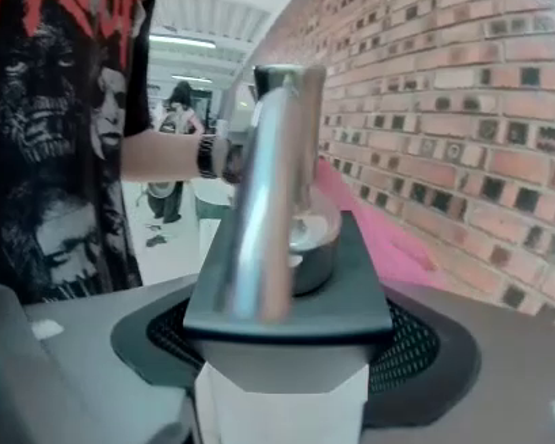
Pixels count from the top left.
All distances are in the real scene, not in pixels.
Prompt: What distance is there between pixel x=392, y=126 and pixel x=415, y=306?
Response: 60.9 cm

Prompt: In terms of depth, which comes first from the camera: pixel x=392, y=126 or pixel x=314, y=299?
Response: Pixel x=314, y=299

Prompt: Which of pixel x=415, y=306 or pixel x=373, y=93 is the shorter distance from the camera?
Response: Pixel x=415, y=306

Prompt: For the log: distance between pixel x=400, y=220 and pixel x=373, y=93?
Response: 43.2 cm

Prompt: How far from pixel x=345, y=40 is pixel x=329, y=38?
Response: 16.5 cm

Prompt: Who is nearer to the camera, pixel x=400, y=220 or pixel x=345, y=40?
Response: Pixel x=400, y=220

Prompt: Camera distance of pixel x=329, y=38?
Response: 74.4 cm

